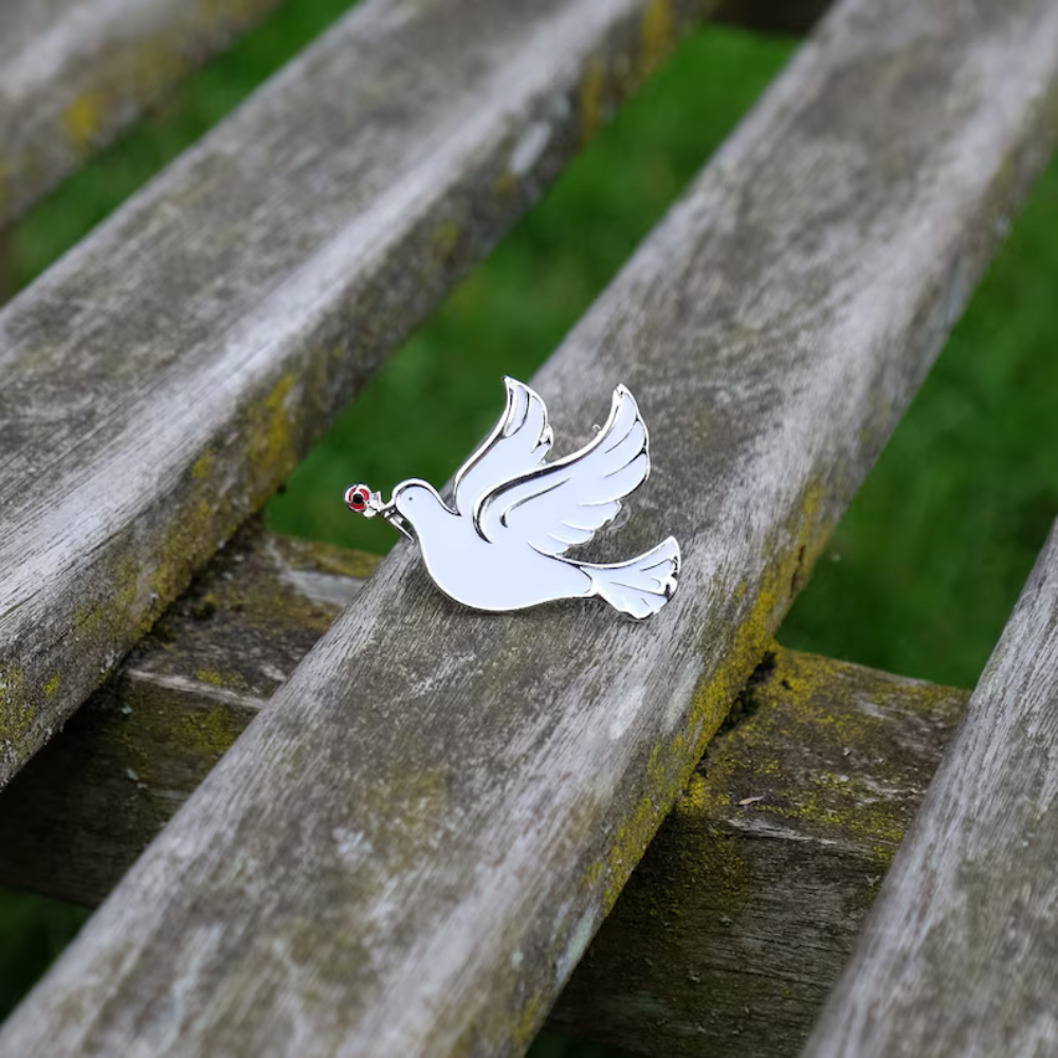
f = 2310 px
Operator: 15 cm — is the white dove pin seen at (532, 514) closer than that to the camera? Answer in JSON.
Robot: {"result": false}
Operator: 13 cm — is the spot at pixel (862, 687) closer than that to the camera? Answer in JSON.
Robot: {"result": false}
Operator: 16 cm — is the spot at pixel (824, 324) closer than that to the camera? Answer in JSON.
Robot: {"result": false}
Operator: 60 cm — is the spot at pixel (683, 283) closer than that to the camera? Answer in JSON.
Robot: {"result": true}
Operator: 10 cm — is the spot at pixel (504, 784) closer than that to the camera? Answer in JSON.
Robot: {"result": false}
